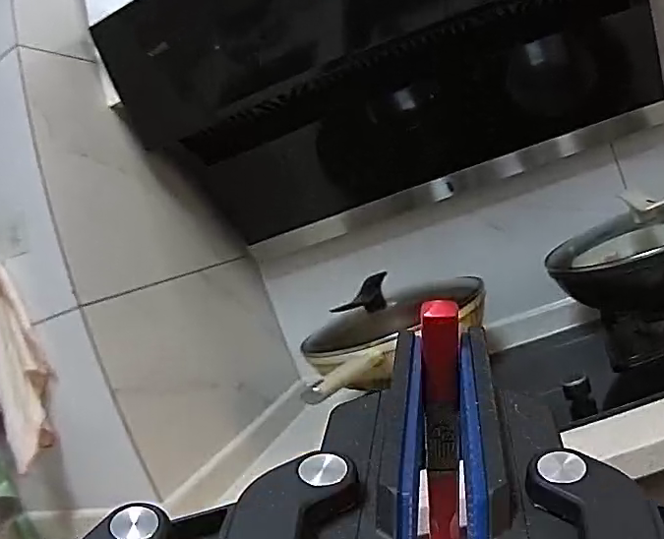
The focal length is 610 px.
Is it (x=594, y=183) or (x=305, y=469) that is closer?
(x=305, y=469)

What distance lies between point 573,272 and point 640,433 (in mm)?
286

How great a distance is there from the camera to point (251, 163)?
1.150 metres

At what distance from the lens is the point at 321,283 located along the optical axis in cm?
131.7

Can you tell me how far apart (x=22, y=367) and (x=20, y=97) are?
1.285 feet

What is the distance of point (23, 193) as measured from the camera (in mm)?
821

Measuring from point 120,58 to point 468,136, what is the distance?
0.637 m

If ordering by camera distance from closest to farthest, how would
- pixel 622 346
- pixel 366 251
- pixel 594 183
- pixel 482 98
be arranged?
pixel 622 346 → pixel 482 98 → pixel 594 183 → pixel 366 251

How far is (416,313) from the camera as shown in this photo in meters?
0.922

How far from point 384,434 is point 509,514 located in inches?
0.97

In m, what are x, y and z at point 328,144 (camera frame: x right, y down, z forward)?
(-0.010, -0.230, 1.116)

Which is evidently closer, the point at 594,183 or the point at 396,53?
the point at 396,53

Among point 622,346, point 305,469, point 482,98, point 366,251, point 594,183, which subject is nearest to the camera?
point 305,469

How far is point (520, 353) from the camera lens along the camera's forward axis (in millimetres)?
1098

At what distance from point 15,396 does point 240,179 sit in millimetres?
596

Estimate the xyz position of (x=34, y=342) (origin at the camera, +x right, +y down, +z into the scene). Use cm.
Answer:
(-44.9, 11.8, 83.6)

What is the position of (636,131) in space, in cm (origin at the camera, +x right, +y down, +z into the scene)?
(57.3, -25.6, 103.0)

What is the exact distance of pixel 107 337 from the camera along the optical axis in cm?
84.9

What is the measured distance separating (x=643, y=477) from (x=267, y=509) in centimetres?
66.5

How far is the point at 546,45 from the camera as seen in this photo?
0.937m

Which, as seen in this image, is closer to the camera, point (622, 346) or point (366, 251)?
point (622, 346)

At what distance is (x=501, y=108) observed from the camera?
3.381 ft

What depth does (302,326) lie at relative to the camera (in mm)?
1350
